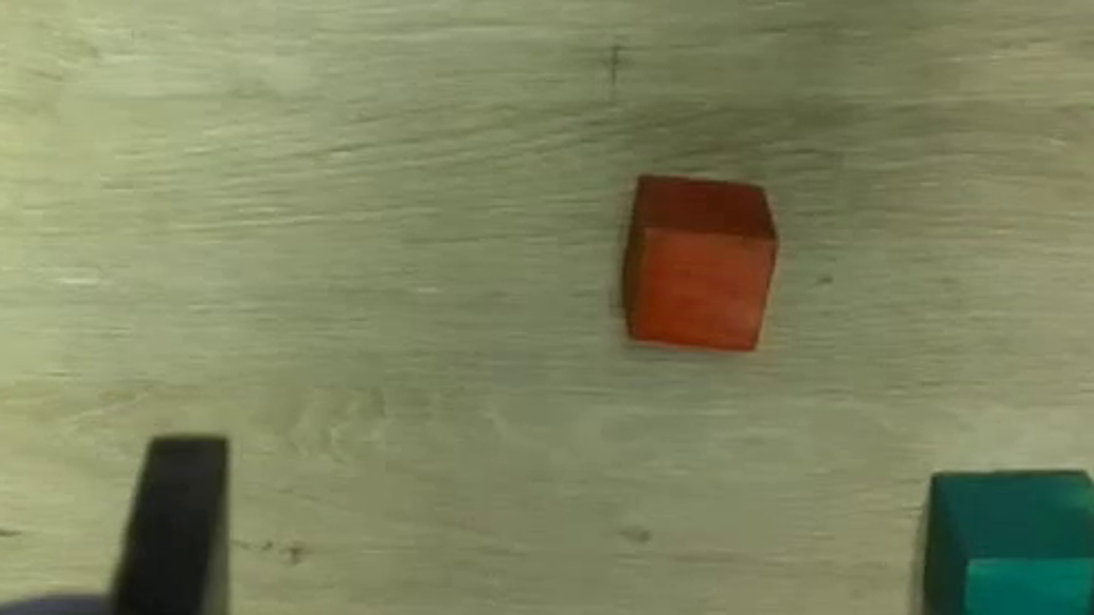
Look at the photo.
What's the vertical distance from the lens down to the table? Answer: 0.481 metres
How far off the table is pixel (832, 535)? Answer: 0.000 metres
